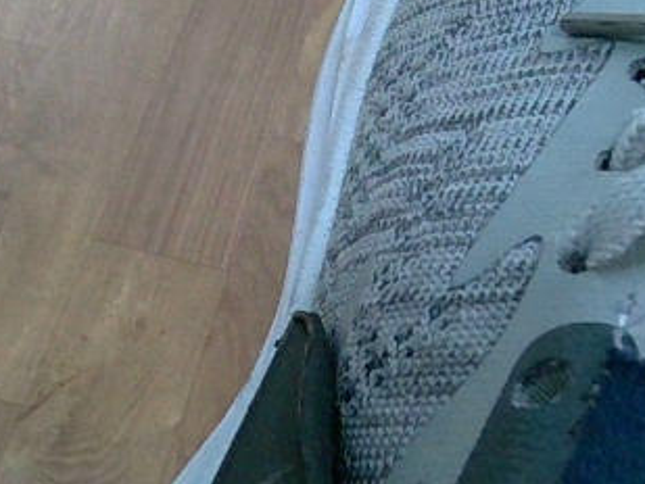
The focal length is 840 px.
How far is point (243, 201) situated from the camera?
0.647 m

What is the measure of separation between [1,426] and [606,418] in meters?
0.565

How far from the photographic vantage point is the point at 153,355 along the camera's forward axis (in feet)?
1.938

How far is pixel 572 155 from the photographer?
86 millimetres

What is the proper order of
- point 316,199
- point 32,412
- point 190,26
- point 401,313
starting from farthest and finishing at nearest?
point 190,26 → point 32,412 → point 316,199 → point 401,313

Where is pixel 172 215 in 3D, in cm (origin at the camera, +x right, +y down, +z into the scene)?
(-11.6, -2.0, 63.8)

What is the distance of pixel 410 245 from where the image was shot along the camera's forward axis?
92 millimetres

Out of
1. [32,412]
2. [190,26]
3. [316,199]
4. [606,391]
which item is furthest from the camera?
[190,26]

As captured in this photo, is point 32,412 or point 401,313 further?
point 32,412

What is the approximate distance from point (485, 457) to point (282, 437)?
19 mm

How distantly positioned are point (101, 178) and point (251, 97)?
0.143 m

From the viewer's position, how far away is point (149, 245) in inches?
24.65

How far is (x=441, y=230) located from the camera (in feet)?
0.296

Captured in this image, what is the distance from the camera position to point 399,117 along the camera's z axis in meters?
0.107

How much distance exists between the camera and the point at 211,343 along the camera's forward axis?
0.596 metres

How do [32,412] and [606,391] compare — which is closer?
[606,391]

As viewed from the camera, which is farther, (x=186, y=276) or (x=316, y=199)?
(x=186, y=276)

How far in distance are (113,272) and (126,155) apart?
4.03 inches

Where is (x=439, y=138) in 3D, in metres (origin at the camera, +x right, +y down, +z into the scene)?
(0.014, -0.012, 0.098)

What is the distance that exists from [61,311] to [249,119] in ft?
0.705

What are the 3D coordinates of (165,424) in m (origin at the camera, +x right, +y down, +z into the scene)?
(-0.107, 0.123, 0.572)

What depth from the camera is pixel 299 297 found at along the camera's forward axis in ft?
0.431
